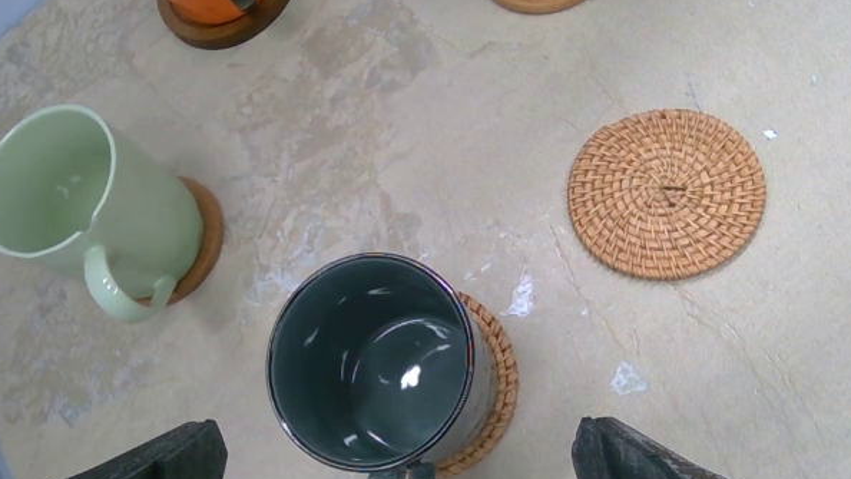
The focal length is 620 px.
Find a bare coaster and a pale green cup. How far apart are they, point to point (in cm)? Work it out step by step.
Bare coaster: at (666, 182), depth ~ 32.5 cm
Pale green cup: at (55, 175), depth ~ 35.4 cm
Gap across the image ~ 34.4 cm
Depth gap = 35.4 - 32.5 = 2.9 cm
Straight-line distance = sqrt(gap across the image**2 + depth gap**2) = sqrt(34.4**2 + 2.9**2) = 34.5 cm
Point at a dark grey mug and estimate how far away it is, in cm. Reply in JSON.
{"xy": [380, 357], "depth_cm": 33.3}
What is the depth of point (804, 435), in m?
0.287
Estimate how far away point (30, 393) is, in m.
0.407
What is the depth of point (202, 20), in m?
0.421
